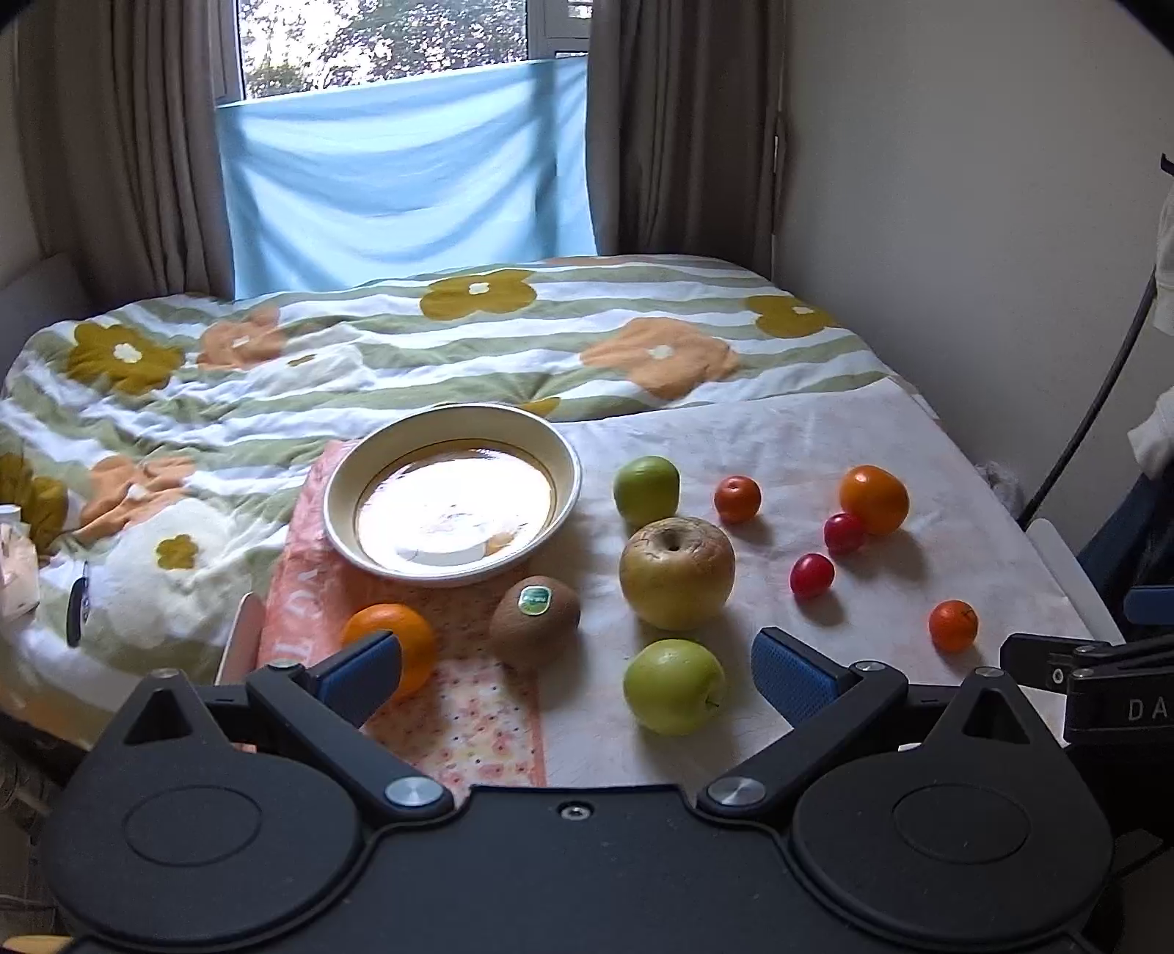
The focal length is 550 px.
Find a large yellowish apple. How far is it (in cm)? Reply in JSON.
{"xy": [677, 573], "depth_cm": 30.9}
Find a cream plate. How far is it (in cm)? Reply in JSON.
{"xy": [345, 507], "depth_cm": 40.9}
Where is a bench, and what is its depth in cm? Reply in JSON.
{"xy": [844, 441], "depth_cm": 49.5}
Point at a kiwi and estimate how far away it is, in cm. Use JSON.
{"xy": [534, 611], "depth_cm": 31.7}
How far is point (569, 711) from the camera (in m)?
0.31
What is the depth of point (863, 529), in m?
0.38
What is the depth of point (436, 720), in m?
0.30
